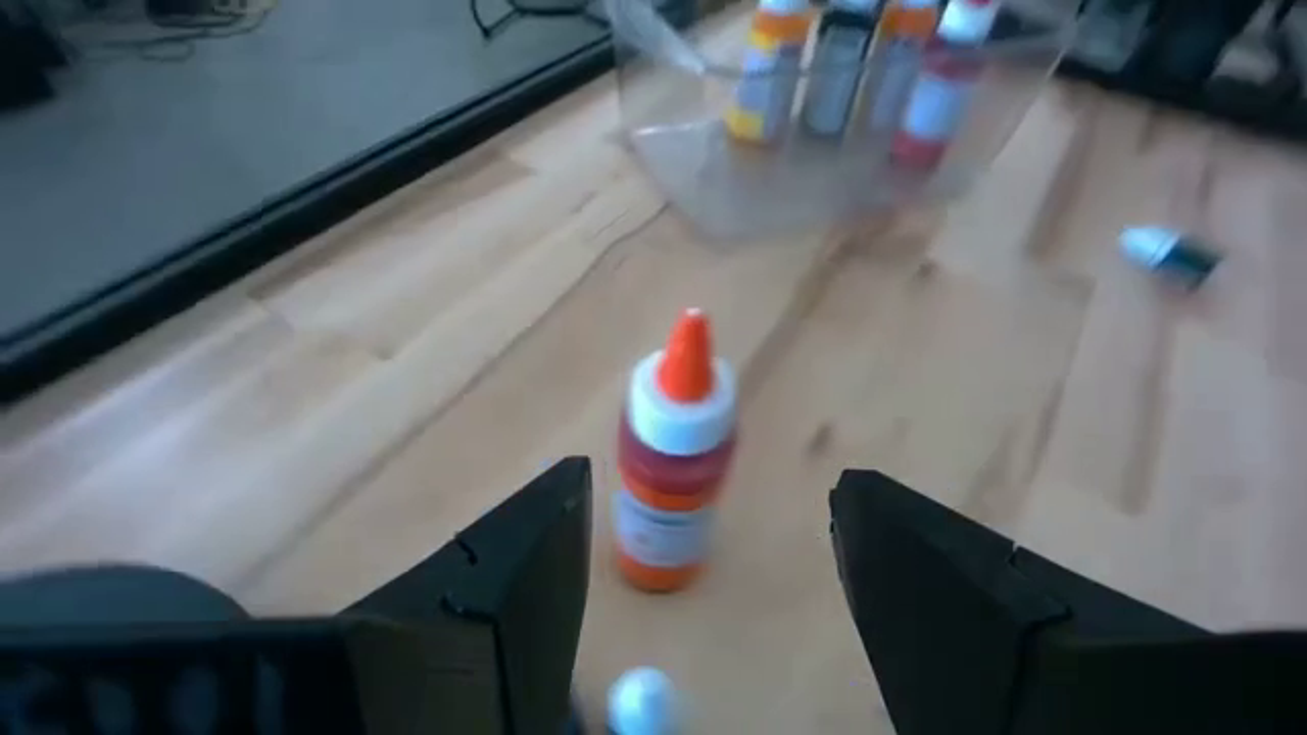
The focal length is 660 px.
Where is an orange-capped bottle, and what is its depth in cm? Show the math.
Position in the image: (679, 415)
Endpoints: (620, 444), (729, 456)
Size in pixels = √((729 − 620)² + (456 − 444)²) = 110 px
Actual size ≈ 3.1 cm
Depth = focal length × actual size / size in pixels = 660 × 3.1 / 110 = 18.6 cm
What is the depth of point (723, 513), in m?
0.259
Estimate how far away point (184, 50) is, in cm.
224.6
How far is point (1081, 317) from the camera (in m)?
0.353
